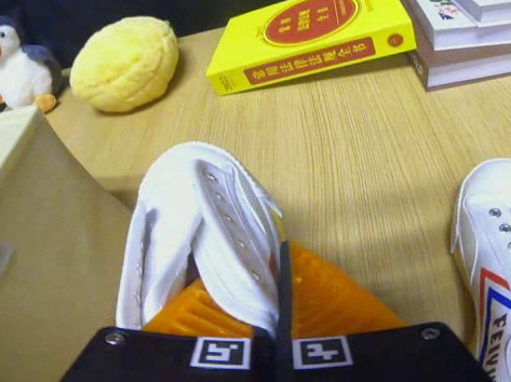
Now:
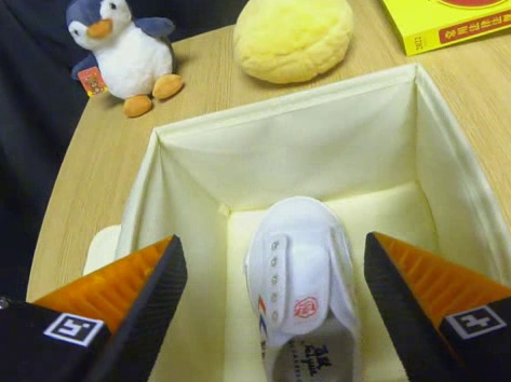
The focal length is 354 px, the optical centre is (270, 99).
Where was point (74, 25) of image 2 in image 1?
out of view
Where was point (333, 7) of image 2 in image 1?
[140, 44]
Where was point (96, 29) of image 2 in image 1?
out of view
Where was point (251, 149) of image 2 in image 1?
out of view
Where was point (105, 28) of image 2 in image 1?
out of view
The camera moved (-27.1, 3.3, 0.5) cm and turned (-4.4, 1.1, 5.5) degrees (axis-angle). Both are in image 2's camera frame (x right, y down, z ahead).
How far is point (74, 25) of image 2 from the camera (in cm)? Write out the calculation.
Same point in image 1: out of view, so can't triangulate
Estimated depth ≈ 46.0 cm
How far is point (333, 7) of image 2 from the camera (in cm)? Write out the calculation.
Same point in image 1: (140, 44)
Lens distortion: too large to triangulate
Estimated depth ≈ 42.9 cm
